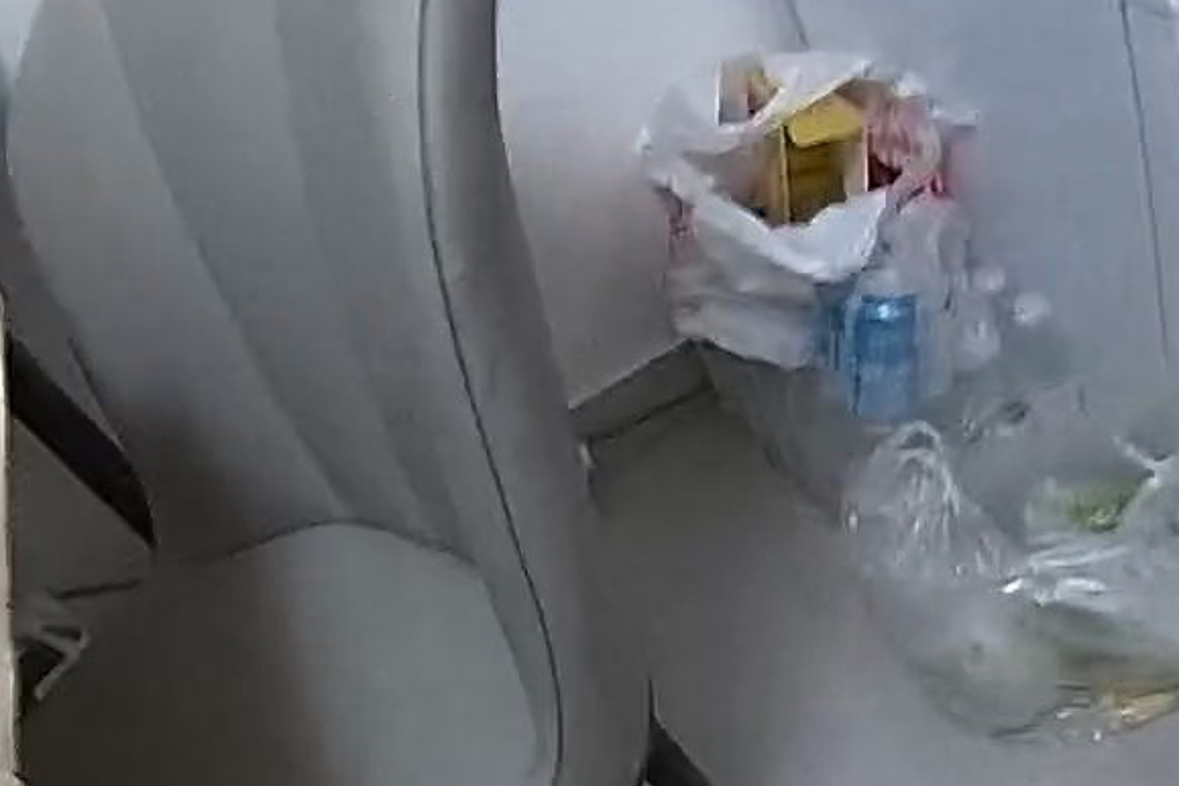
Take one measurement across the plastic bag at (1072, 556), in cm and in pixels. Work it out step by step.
Actual size ≈ 29.2 cm
Endpoints: (1035, 398), (1113, 727)
Size in pixels = √((1113 − 1035)² + (727 − 398)²) = 338 px
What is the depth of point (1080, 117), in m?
0.925
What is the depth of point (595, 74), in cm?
120.6
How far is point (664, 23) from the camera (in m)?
1.204
